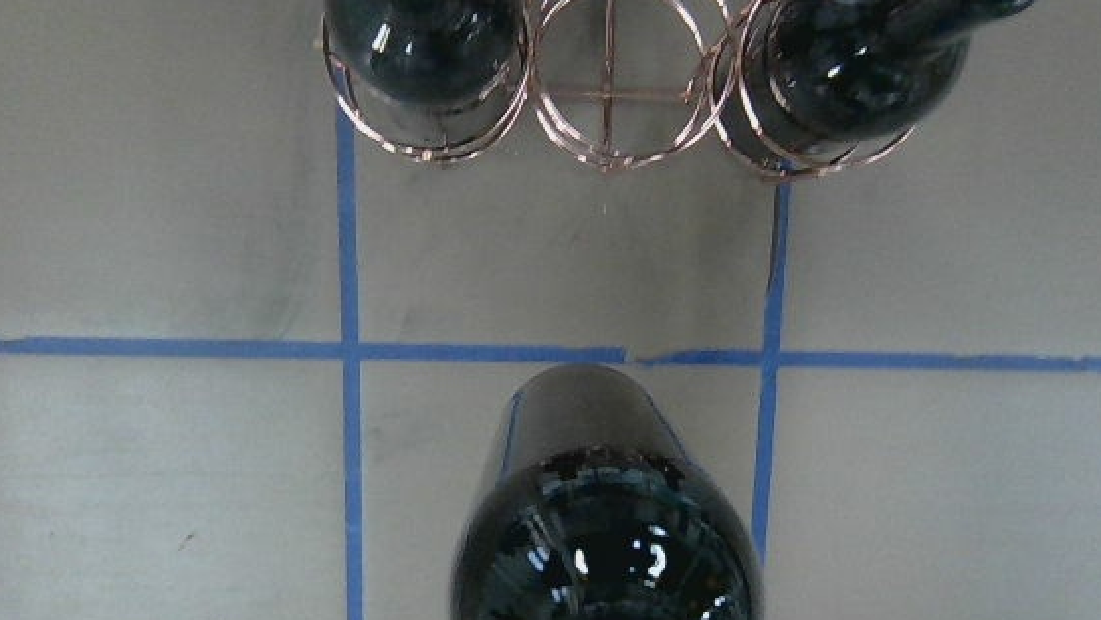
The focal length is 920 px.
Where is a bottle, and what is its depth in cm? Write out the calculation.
Location: (424, 22)
Opposite edges: (329, 29), (519, 29)
Size in the image = 519 - 329 = 190 px
Real size ~ 7.2 cm
Depth = focal length * real size / size in the image = 920 * 7.2 / 190 = 34.9 cm
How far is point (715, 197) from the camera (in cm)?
49.2
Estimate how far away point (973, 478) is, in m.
0.538
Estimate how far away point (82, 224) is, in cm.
47.4
